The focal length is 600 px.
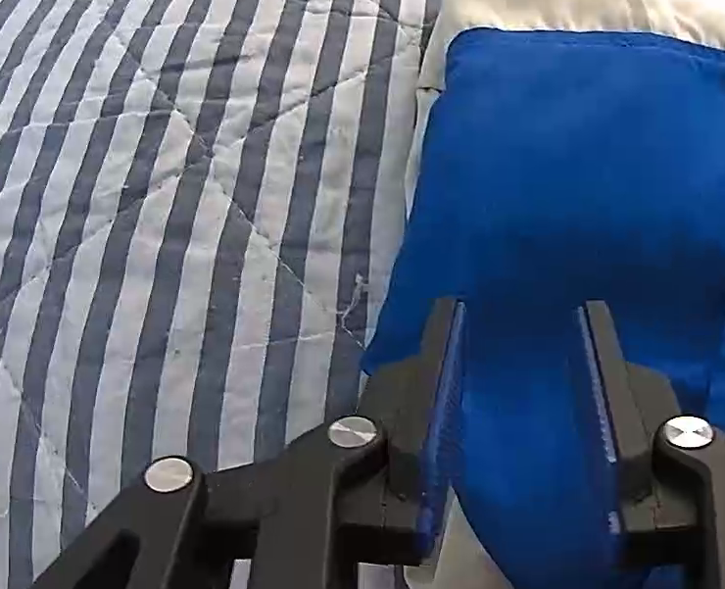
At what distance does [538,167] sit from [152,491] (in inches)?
5.71

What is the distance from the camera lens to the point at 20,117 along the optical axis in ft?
0.737

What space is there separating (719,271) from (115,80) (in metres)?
0.248

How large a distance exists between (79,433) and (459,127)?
0.164m

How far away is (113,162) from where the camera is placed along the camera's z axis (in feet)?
0.735

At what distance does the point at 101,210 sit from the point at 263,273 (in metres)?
0.069

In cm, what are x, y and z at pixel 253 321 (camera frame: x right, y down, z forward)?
(-3.8, 1.0, 20.7)

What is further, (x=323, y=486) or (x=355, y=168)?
(x=355, y=168)

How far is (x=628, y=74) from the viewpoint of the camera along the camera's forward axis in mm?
184

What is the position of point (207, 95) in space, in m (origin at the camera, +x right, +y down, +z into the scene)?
(-0.068, -0.079, 0.239)

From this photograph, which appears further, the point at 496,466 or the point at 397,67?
the point at 397,67

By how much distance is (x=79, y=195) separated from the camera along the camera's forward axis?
0.217m

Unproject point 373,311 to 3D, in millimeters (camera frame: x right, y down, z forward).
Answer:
(4, 6, 211)

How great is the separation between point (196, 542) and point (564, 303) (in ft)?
0.424

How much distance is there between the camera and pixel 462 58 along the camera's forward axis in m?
0.195

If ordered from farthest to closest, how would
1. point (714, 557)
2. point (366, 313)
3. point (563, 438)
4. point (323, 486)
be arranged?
point (366, 313) → point (563, 438) → point (323, 486) → point (714, 557)

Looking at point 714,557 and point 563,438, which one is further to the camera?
point 563,438

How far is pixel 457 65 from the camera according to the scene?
0.639 ft

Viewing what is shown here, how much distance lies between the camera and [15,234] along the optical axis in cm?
20.7

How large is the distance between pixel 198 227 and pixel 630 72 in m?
0.166

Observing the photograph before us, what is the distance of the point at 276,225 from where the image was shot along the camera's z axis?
220 mm

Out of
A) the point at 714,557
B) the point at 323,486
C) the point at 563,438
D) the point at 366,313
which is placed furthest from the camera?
the point at 366,313

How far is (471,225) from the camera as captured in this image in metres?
0.175
